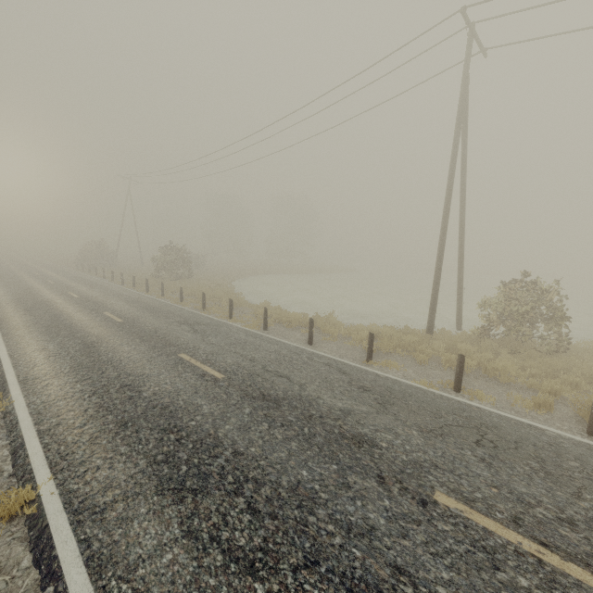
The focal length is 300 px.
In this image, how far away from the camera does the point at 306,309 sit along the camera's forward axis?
63.2ft

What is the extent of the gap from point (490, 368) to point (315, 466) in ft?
23.4

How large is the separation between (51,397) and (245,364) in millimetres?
4355

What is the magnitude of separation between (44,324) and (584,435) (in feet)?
55.5

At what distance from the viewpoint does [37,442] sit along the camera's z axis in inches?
199

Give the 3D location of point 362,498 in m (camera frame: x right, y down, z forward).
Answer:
(0.90, 2.75, 4.04)

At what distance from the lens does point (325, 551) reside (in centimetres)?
332

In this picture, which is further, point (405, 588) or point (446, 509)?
point (446, 509)

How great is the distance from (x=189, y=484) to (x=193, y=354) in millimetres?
5174

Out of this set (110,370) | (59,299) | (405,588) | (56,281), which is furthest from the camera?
(56,281)

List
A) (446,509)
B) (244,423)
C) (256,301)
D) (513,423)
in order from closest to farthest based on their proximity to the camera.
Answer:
1. (446,509)
2. (244,423)
3. (513,423)
4. (256,301)

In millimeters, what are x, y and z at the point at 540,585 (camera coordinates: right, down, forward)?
(2511, 2968, 3049)

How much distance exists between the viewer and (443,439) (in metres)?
5.41

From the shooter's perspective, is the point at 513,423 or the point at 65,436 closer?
the point at 65,436

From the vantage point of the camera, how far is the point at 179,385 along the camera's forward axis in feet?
23.0

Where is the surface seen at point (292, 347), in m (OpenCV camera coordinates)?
(-0.15, 1.79, 10.32)

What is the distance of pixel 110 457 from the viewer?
15.5 feet

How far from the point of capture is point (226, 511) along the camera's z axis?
3793 mm

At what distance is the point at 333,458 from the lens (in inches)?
188

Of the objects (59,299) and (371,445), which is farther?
(59,299)

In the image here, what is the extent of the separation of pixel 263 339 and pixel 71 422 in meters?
6.31

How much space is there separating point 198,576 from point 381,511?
225 centimetres
